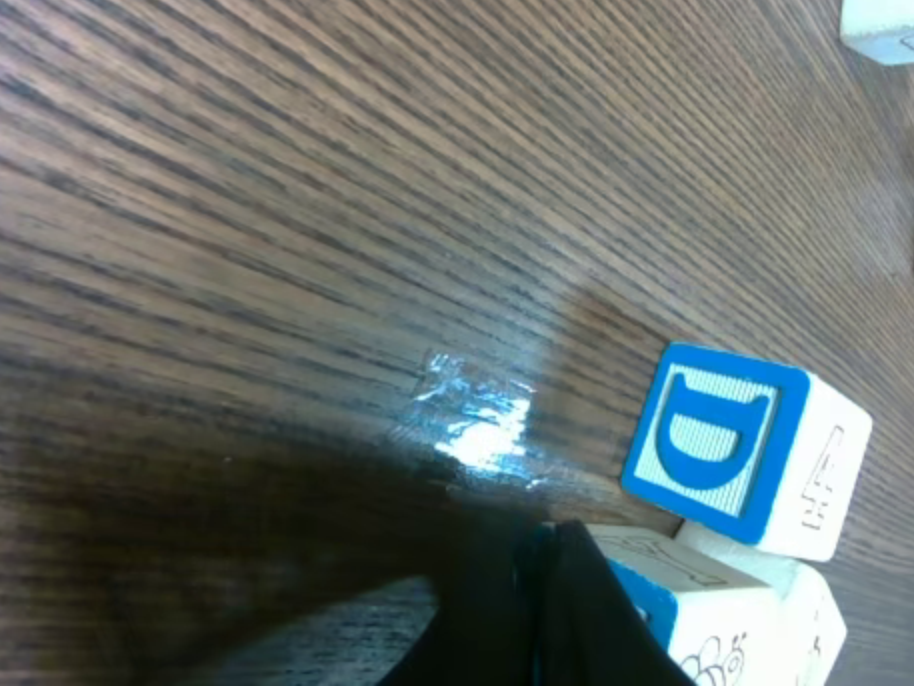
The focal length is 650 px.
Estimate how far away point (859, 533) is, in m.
0.209
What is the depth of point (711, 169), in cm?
12.5
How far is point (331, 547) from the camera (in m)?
0.084
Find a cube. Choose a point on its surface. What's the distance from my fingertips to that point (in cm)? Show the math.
Where the fingertips would meet: pixel (538, 557), depth ~ 9.5 cm
Cube: pixel (749, 447), depth ~ 10.5 cm
Ahead = object depth - fingertip depth = 10.5 - 9.5 = 1.0 cm
Right of the fingertips ~ 3.4 cm
Down from the fingertips ~ -1.4 cm
Straight-line distance = sqrt(ahead**2 + right**2 + down**2) = sqrt(1.0**2 + 3.4**2 + (-1.4)**2) = 3.8 cm
